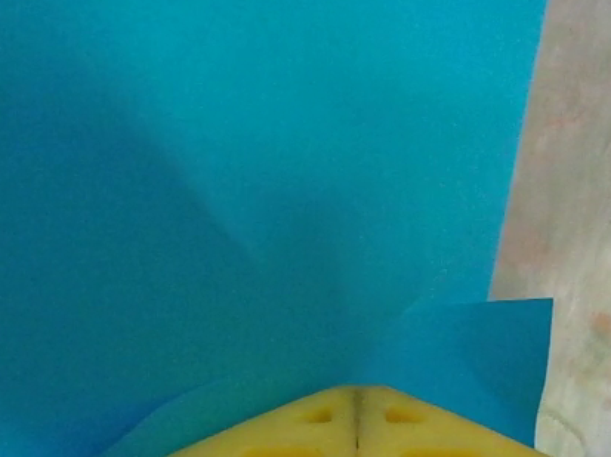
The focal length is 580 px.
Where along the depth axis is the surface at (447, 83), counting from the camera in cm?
Estimated at 9.6 centimetres.
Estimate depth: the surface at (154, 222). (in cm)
6.3 centimetres, roughly.
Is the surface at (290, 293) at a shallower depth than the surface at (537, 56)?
Yes
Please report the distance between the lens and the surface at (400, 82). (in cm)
The surface at (400, 82) sits about 8.7 centimetres away.
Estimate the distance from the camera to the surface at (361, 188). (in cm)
8.7 centimetres, roughly.
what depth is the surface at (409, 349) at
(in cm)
Depth: 10.7 centimetres.
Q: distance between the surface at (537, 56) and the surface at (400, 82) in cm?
It comes to 5.1 centimetres.
